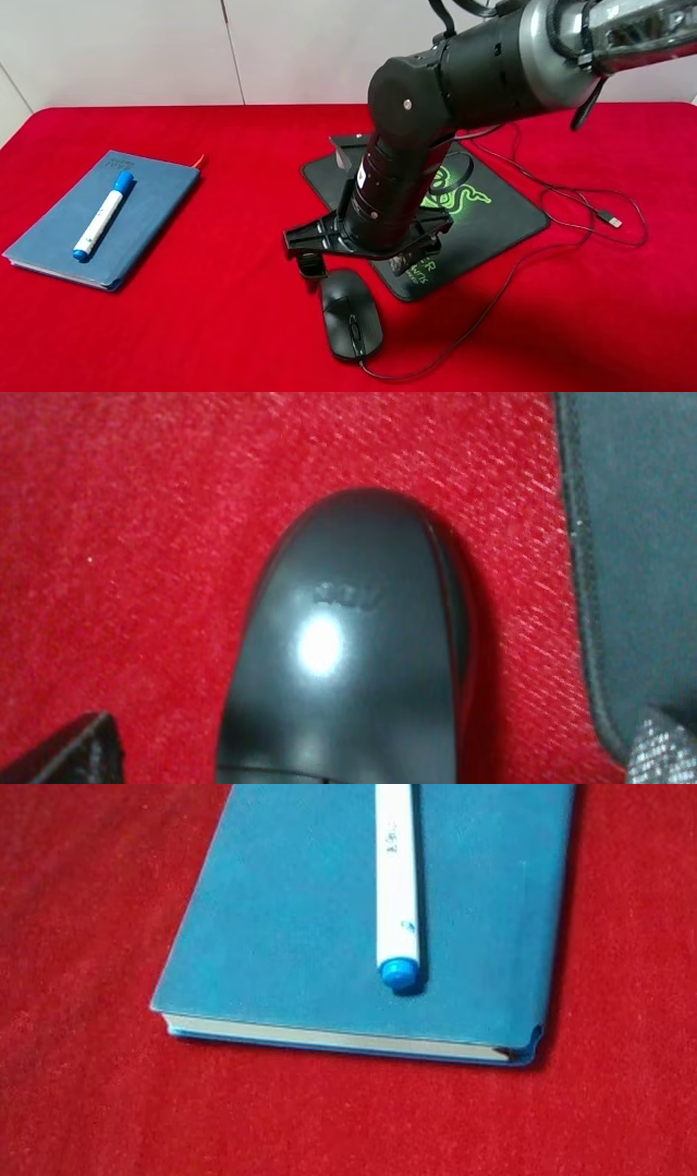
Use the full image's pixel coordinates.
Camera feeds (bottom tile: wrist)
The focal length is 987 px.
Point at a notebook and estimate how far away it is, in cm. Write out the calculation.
Pixel: (478, 899)
Endpoints: (212, 843), (565, 877)
Size in pixels = √((565 − 212)² + (877 − 843)²) = 355 px
True size ≈ 15.1 cm
Depth = focal length × true size / size in pixels = 987 × 15.1 / 355 = 42.0 cm
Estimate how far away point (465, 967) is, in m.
0.388
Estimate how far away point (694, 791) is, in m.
0.456
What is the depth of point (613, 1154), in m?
0.362
